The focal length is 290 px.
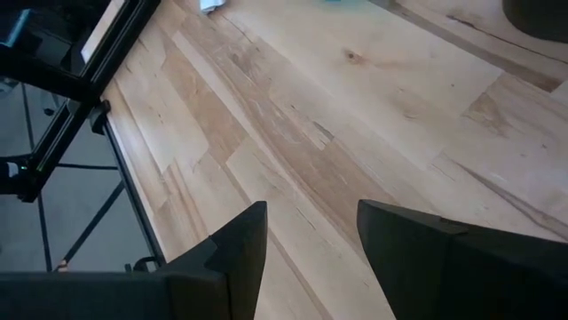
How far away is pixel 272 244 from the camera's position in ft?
0.90

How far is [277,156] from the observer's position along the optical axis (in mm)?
293

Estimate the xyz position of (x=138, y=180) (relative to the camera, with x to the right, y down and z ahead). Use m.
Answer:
(-0.212, 0.027, 0.414)

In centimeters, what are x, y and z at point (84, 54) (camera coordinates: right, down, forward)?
(-43.1, -23.1, 61.1)

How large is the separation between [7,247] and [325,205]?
3588 mm

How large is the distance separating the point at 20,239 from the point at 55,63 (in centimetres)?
159.4

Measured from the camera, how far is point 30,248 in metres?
2.36

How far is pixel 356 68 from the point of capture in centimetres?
26.7

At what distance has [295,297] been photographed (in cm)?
25.2

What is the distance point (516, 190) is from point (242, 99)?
268 mm

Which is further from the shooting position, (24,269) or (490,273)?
(24,269)

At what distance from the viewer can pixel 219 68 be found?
1.222ft

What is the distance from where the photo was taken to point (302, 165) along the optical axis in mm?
276

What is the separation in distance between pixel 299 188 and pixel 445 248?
0.21 meters

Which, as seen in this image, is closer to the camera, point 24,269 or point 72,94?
point 72,94

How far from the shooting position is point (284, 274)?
26.1 centimetres

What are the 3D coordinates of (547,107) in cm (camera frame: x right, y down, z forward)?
(17.2, -3.6, 18.7)

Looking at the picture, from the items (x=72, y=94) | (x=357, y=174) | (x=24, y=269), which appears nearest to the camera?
(x=357, y=174)

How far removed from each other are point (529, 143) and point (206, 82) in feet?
1.12

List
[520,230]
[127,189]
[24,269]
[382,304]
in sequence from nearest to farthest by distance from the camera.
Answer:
[520,230] < [382,304] < [127,189] < [24,269]

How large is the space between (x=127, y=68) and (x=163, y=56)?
0.345 ft

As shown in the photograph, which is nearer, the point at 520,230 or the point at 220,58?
the point at 520,230

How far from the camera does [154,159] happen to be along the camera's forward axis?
40.5 centimetres
